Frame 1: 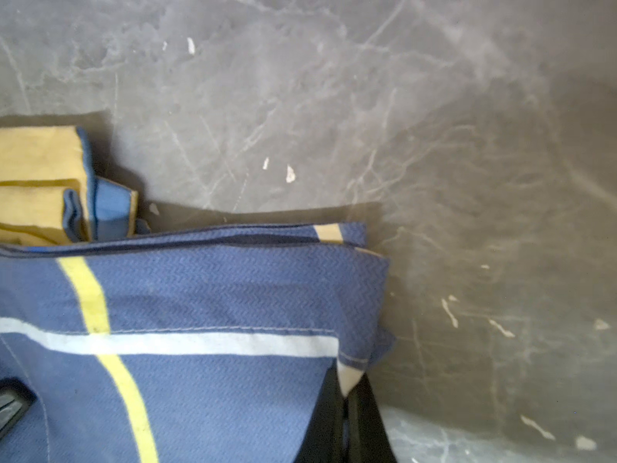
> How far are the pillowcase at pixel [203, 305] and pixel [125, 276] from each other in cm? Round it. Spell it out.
Three centimetres.
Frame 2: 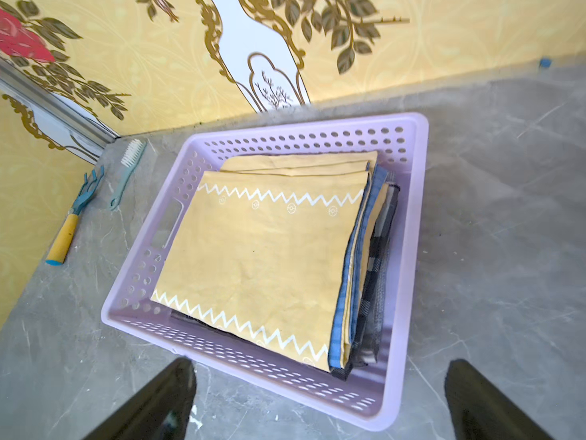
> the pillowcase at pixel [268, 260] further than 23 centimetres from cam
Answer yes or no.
Yes.
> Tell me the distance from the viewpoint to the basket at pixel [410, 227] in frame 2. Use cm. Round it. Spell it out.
Twenty-two centimetres.
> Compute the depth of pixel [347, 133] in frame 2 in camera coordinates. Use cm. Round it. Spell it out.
Thirty-one centimetres.
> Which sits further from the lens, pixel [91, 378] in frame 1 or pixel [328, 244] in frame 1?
Pixel [91, 378] in frame 1.
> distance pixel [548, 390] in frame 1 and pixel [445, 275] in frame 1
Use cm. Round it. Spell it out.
Five centimetres.
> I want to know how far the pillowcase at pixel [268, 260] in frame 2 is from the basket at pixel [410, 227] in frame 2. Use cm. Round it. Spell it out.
Fifteen centimetres.
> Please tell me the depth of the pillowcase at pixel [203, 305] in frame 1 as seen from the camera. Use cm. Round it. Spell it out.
Ten centimetres.
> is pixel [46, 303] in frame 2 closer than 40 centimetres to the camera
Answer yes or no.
No.
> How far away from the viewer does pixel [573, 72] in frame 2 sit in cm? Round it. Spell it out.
Twenty-nine centimetres.
